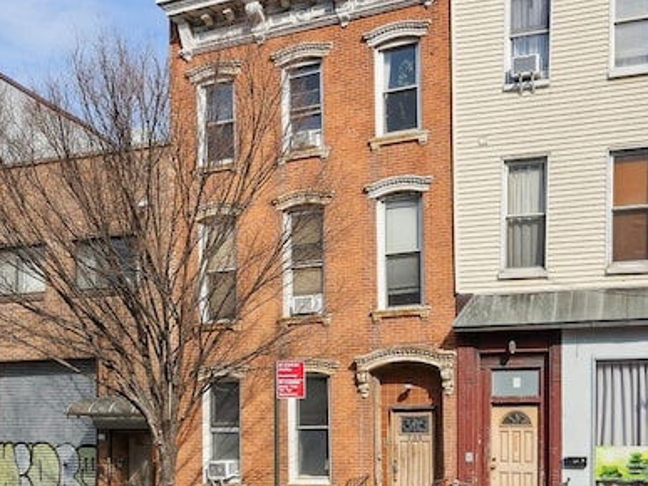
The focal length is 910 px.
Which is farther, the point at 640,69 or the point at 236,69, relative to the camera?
the point at 236,69

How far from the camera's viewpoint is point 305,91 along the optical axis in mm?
18045

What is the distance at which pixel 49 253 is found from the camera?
590 inches

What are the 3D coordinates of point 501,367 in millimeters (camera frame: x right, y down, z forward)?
(3076, 2162, 15678)

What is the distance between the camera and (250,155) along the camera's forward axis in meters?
15.1

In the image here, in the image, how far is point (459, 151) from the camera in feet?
53.6

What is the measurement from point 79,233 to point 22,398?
320 inches

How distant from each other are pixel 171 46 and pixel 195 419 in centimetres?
784

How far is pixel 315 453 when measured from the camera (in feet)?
57.5

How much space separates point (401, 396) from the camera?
1684 centimetres

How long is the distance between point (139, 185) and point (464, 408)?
665 centimetres

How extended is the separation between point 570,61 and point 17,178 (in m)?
9.38

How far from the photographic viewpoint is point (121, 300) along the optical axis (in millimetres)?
15537

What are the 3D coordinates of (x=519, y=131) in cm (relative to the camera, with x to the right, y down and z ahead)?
(342, -194, 1585)

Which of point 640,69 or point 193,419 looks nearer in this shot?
point 640,69

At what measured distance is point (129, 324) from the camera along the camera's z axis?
627 inches

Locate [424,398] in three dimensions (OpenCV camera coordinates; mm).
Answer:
(1841, 2837, 16607)

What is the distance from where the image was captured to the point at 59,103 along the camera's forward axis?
14.8 m

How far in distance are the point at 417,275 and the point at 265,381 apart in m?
3.74

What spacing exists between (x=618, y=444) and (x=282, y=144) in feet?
25.3
